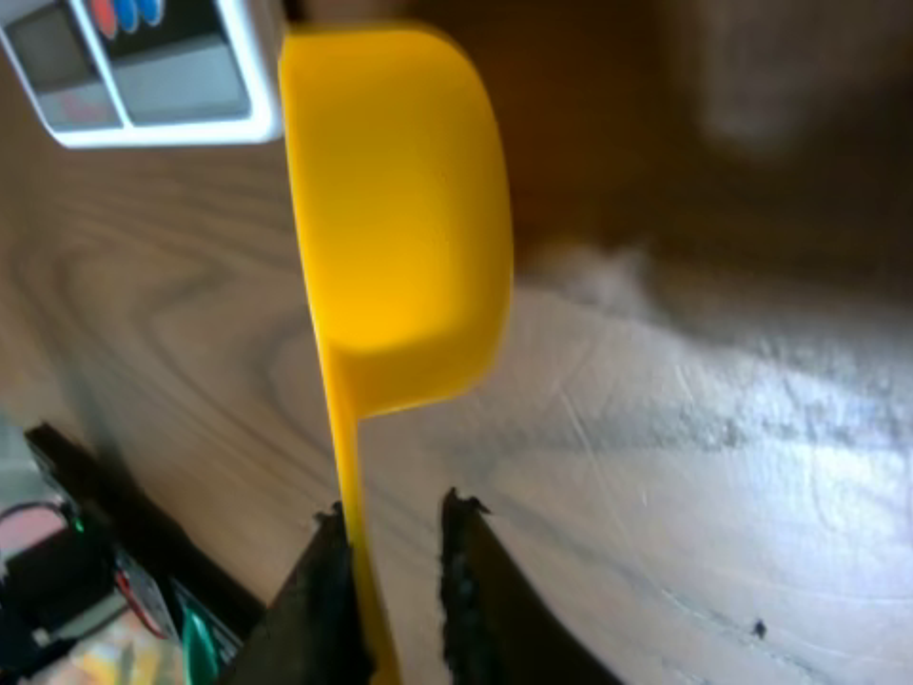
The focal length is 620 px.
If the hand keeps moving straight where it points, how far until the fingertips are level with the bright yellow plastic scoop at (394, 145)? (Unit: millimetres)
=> 21mm.
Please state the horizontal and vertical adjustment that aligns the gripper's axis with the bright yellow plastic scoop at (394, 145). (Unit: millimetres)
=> Right by 2mm, up by 60mm.
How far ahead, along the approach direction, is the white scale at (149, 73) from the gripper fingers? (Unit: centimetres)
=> 11.2cm.
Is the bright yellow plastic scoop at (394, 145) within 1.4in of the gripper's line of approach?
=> No.
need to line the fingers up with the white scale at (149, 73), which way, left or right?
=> Left.
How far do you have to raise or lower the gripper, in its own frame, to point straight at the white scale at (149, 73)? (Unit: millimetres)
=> Up by 68mm.
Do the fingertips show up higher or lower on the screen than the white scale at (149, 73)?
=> Lower.
